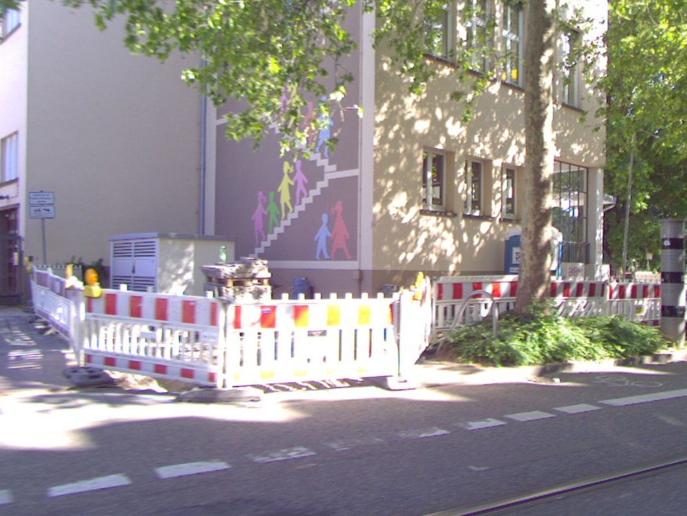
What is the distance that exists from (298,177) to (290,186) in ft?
1.23

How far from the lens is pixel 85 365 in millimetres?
7718

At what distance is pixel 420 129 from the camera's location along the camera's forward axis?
15618 millimetres

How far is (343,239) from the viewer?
1505 cm

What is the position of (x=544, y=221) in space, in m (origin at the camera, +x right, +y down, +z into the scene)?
(3.10, -0.55, 9.66)

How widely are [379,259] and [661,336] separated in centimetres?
607

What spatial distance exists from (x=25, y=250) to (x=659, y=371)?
1510 centimetres

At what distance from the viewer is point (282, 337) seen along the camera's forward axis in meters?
10.6

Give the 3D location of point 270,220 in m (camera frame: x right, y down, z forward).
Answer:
(-2.00, -0.99, 17.23)

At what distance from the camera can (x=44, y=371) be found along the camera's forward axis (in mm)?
7850

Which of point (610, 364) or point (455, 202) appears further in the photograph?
point (455, 202)

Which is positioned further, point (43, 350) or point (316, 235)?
point (316, 235)

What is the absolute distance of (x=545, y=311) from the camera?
388 inches

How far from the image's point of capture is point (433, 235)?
15.9 metres

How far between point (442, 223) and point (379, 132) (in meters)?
3.07

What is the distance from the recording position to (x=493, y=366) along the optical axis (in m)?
8.55

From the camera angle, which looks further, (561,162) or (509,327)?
(561,162)

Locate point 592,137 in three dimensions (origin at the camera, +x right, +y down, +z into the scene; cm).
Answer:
(865, -401, 2181)

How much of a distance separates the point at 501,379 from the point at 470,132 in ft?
33.0

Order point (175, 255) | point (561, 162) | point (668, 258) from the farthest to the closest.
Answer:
point (561, 162), point (175, 255), point (668, 258)

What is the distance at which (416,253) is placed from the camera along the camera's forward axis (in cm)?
1556

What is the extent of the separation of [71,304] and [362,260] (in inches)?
298

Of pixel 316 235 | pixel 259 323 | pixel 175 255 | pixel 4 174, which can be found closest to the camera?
pixel 259 323
